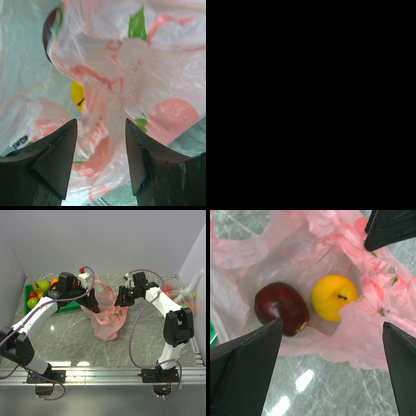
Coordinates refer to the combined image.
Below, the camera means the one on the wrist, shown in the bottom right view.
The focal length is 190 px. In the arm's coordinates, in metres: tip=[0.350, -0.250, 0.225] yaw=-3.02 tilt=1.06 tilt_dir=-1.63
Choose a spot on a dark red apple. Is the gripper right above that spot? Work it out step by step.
Dark red apple: pixel (281, 307)
Spot straight below the gripper: (305, 327)
Error right in the image ≈ -0.039 m
Error up in the image ≈ 0.028 m
Image right, in the arm's axes = (cos(yaw), sin(yaw)) = (cos(-3.02), sin(-3.02)) = (-0.993, -0.121)
Image up, in the arm's axes = (-sin(yaw), cos(yaw)) = (0.121, -0.993)
Move = error right × image right + error up × image up = -0.039 × (-0.993, -0.121) + 0.028 × (0.121, -0.993) = (0.042, -0.023) m
Goal = tip + move = (0.350, -0.250) + (0.042, -0.023) = (0.392, -0.273) m
Length of the move = √(0.042² + (-0.023)²) = 0.048 m
Lined up (within 0.02 m)? 0.048 ≥ 0.02, so no
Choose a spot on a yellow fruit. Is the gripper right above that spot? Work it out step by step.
Yellow fruit: pixel (333, 298)
Spot straight below the gripper: (305, 327)
Error right in the image ≈ 0.042 m
Error up in the image ≈ 0.048 m
Image right, in the arm's axes = (cos(yaw), sin(yaw)) = (cos(-3.02), sin(-3.02)) = (-0.993, -0.121)
Image up, in the arm's axes = (-sin(yaw), cos(yaw)) = (0.121, -0.993)
Move = error right × image right + error up × image up = 0.042 × (-0.993, -0.121) + 0.048 × (0.121, -0.993) = (-0.036, -0.053) m
Goal = tip + move = (0.350, -0.250) + (-0.036, -0.053) = (0.314, -0.303) m
Length of the move = √((-0.036)² + (-0.053)²) = 0.064 m
Lined up (within 0.02 m)? 0.064 ≥ 0.02, so no
